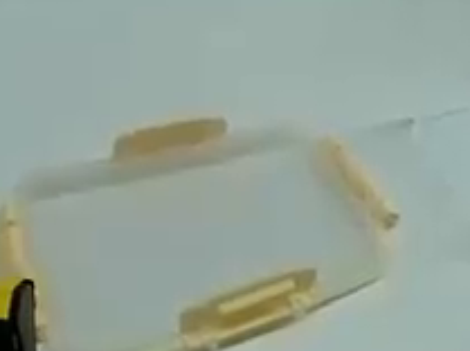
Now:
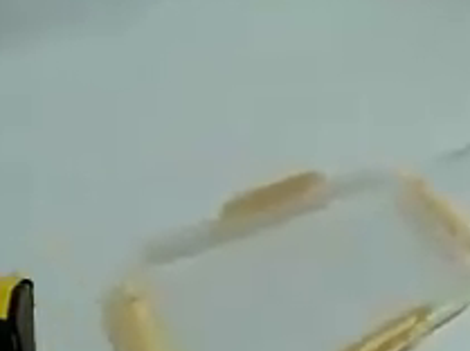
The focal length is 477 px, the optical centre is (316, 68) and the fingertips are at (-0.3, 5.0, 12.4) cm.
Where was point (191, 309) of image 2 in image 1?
[69, 244]
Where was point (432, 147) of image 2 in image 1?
[370, 118]
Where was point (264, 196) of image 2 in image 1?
[156, 137]
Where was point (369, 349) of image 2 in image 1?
[235, 309]
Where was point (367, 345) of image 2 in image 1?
[231, 303]
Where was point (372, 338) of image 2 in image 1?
[237, 296]
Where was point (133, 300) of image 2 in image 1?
[10, 224]
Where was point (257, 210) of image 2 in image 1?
[149, 151]
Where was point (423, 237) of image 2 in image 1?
[335, 204]
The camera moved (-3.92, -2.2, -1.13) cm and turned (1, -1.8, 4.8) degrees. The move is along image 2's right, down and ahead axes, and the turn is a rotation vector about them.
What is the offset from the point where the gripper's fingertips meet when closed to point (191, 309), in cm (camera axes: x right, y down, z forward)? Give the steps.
In image 1: (69, 244)
Lens distortion: too large to triangulate
Depth by eye ≈ 20.6 cm
Right of the camera ≈ -6.1 cm
Down from the camera ≈ 11.8 cm
Offset = (right, down, depth) - fingertips = (-6.1, 11.8, 20.6) - (-0.3, 5.0, 12.4) = (-5.8, 6.8, 8.2) cm
Is that point where the fingertips would close? no
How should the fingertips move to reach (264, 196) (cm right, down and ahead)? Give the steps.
In image 1: (156, 137)
Lens distortion: small
Without the rotation = (156, 137) rotated by (-1, 1.8, -4.8) degrees = (179, 157)
Disparity in x = 179 - 264 = -85 px
Pixels from centre = 179 - 316 = -137 px
Depth = (focal length * move right - pixels from centre * move ahead) / disparity = (477 * (-3.92) - (-137) * (-1.13)) / (-85) = (-1869.84 - 154.81) / (-85) = -2024.65 / (-85) = 23.8 cm
Right of the camera ≈ -2.7 cm
Down from the camera ≈ 6.6 cm
Offset = (right, down, depth) - fingertips = (-2.7, 6.6, 23.8) - (-0.3, 5.0, 12.4) = (-2.4, 1.6, 11.4) cm
Is that point where the fingertips would close? no
